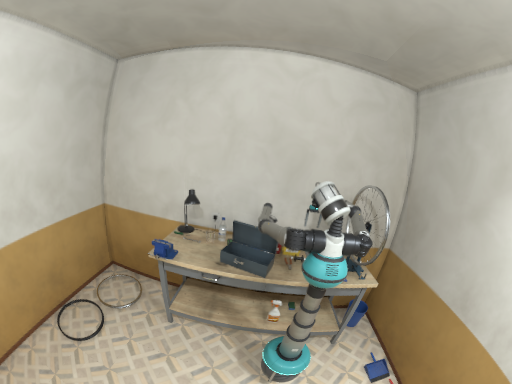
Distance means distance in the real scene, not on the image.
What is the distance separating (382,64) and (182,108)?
6.262ft

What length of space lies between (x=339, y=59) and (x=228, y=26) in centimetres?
102.7

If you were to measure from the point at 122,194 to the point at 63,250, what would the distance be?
976 mm

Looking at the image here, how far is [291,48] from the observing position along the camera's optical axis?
138.8 centimetres

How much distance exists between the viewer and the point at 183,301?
1.573 metres

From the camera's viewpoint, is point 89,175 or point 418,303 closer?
point 418,303

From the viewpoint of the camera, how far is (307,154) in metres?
1.648

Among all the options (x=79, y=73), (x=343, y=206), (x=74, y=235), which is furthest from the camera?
(x=74, y=235)

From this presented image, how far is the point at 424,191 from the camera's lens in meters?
1.349

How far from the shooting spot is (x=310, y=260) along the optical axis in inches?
33.37

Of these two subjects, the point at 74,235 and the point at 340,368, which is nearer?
the point at 340,368

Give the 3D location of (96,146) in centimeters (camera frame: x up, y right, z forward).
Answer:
(51.9, -181.9, 163.5)

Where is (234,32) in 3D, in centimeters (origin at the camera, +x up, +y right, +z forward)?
(132.5, -17.9, 121.6)

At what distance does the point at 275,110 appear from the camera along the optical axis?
5.206 ft

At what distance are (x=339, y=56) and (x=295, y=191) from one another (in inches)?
52.64

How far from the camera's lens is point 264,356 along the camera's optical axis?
102.8cm

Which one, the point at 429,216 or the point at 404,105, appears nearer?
the point at 429,216

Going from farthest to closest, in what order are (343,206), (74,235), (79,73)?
(74,235)
(79,73)
(343,206)

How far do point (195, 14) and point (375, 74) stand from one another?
1.712 metres

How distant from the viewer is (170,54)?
1.509 m

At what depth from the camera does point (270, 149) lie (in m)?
1.662

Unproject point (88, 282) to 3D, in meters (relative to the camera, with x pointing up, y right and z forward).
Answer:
(-1.109, -2.052, 1.548)

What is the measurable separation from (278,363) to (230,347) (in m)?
0.628
